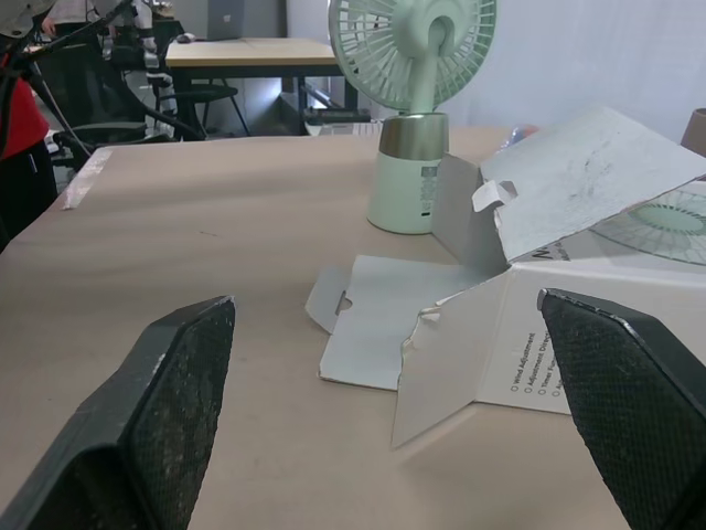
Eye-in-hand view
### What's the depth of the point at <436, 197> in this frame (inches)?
14.4 in.

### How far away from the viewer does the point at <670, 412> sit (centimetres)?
6.1 cm.

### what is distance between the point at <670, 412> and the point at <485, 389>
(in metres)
0.150 m.

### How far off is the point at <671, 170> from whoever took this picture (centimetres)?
16.3 cm.

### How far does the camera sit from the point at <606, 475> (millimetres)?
77 mm.

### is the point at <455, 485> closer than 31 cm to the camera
Yes.

